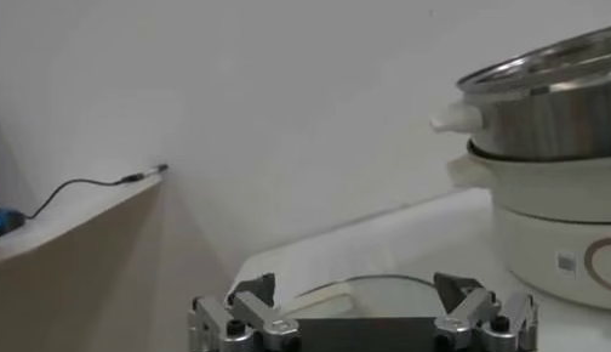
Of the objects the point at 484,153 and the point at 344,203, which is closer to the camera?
the point at 484,153

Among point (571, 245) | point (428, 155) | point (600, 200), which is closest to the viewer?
point (600, 200)

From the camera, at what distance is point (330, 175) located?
747 millimetres

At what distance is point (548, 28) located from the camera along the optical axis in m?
0.662

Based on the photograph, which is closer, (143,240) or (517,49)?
(517,49)

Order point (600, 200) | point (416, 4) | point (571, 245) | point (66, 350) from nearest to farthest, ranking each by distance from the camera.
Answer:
point (600, 200) → point (571, 245) → point (416, 4) → point (66, 350)

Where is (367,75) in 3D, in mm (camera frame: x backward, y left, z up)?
(-703, -111, 176)

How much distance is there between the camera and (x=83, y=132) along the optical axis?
2.498 feet

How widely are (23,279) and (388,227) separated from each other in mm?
738

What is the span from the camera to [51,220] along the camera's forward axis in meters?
0.546

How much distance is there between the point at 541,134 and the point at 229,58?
548mm

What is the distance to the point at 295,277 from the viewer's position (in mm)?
624

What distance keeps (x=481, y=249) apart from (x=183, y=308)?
0.604 m

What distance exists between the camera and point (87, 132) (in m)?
0.761

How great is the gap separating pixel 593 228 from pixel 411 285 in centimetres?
23.1

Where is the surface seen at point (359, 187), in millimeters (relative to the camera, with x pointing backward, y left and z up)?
(-749, -103, -22)

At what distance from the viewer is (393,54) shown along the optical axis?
0.692 meters

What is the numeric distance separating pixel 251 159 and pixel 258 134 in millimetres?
49

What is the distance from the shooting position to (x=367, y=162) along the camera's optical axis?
2.418 feet

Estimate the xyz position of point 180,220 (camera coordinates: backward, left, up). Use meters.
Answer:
(-0.784, 0.240, -0.086)

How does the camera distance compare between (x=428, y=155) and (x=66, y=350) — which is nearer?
(x=428, y=155)

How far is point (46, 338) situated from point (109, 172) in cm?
39.6

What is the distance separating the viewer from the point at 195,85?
729 millimetres
